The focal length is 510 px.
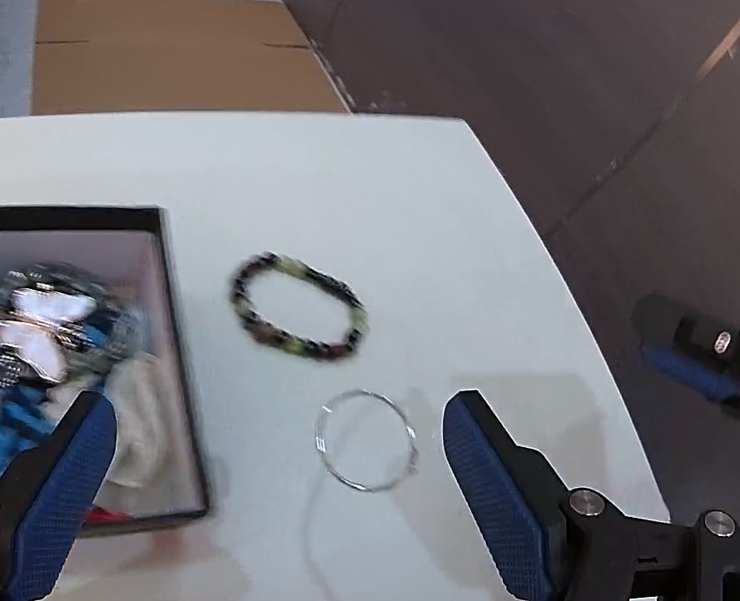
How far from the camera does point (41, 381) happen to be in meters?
0.15

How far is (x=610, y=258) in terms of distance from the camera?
0.67 metres

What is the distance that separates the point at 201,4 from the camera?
107.7cm

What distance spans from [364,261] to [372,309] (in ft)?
0.10

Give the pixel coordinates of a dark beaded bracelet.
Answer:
(300, 308)

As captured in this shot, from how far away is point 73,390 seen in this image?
15.4 cm

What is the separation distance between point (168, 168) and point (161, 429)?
0.16m

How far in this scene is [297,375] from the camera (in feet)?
0.77

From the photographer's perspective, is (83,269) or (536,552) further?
(83,269)

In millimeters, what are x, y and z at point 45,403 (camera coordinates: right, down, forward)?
(-110, 38, 149)

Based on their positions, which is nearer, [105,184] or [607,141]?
[105,184]

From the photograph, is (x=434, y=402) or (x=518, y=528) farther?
(x=434, y=402)

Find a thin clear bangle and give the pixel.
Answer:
(366, 439)

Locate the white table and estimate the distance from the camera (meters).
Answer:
[190, 173], 0.261 meters

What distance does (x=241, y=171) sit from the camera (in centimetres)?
27.8

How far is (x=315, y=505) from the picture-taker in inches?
8.16

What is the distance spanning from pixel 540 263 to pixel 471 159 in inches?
3.84

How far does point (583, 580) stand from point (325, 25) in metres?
1.25

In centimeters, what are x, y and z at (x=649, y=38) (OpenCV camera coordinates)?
(38.6, -32.5, 53.9)

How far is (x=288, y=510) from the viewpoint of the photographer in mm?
201
